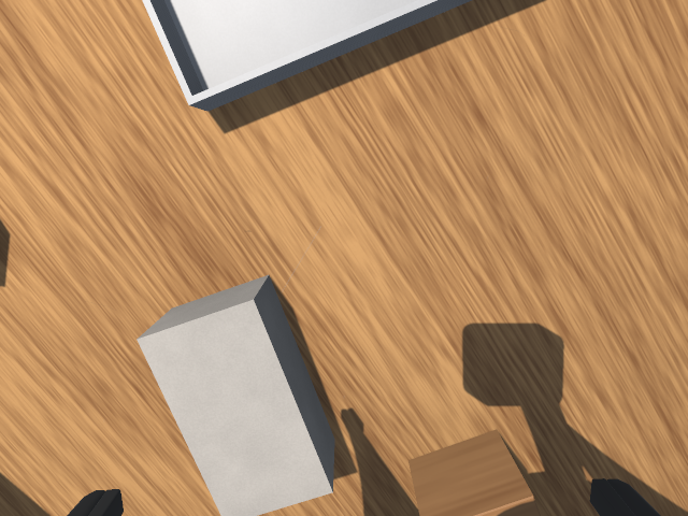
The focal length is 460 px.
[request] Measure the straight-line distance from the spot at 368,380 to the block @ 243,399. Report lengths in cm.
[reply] 6.3
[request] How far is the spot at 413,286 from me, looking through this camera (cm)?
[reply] 20.6
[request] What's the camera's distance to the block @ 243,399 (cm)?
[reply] 17.8
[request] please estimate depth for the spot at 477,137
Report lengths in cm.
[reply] 19.2
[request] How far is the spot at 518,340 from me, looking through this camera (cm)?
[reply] 21.1
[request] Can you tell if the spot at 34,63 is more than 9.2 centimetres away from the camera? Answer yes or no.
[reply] Yes.
